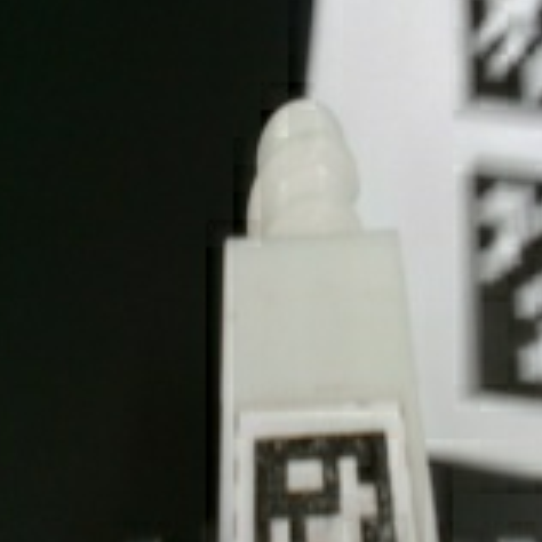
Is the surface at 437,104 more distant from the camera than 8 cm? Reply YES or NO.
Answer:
YES
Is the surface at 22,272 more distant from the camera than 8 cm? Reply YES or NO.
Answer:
YES
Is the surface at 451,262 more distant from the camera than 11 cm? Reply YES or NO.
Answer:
YES
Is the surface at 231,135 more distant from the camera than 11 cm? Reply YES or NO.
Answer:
YES
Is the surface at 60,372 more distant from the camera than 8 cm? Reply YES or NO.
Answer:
YES
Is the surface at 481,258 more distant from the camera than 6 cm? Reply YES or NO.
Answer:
YES
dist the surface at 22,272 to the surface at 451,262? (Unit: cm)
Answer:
11.9
